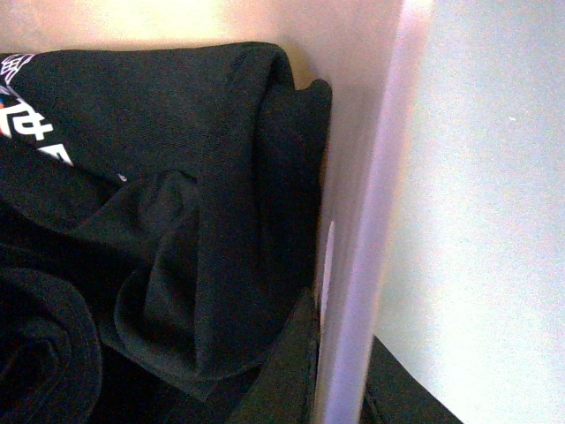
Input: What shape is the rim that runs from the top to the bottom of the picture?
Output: Long and gently curved
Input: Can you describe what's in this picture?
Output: Dark, bunched-up fabric with a white printed design lies beside a smooth, pale rim, with a plain light grey surface on the other side.
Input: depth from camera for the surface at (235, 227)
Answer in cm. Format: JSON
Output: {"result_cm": 11.7}
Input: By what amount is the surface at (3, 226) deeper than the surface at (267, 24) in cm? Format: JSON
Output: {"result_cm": 4.1}
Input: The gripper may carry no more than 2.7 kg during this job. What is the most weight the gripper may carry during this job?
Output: The gripper may carry at most 2.7 kg.
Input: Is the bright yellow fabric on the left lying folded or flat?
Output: The fabric on the left is black, not bright yellow, and it is folded and bunched up.
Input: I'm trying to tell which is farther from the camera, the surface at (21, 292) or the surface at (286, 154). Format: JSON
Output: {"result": "surface at (21, 292)"}
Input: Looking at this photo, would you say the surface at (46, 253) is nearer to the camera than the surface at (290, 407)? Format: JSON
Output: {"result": false}
